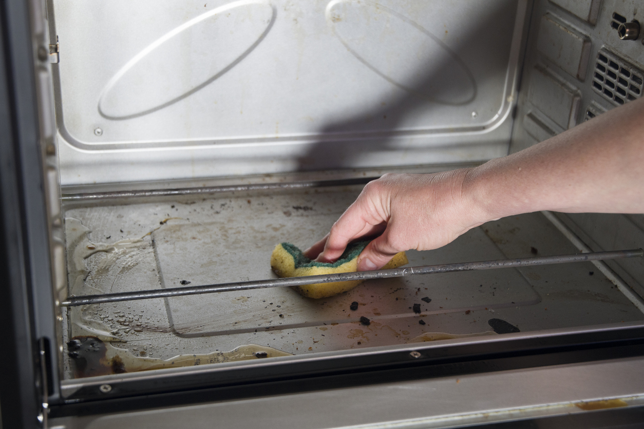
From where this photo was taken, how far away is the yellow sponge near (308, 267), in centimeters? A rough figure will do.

About 61 centimeters.

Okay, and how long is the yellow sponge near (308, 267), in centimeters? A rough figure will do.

About 10 centimeters.

